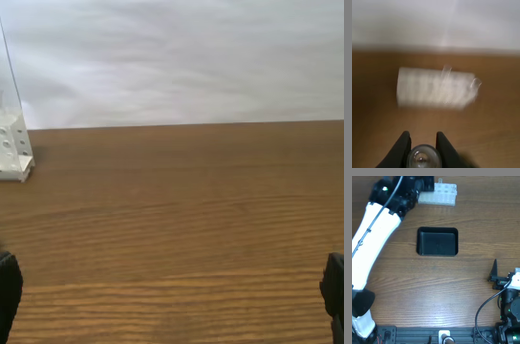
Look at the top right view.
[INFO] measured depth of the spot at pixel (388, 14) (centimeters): 33.8
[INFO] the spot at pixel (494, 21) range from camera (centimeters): 38.7
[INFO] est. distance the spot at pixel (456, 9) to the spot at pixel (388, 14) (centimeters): 15.5
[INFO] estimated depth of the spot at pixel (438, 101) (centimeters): 36.5
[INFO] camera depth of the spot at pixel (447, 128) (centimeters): 41.6
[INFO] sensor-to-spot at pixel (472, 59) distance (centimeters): 53.2
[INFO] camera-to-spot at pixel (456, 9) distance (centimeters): 34.5
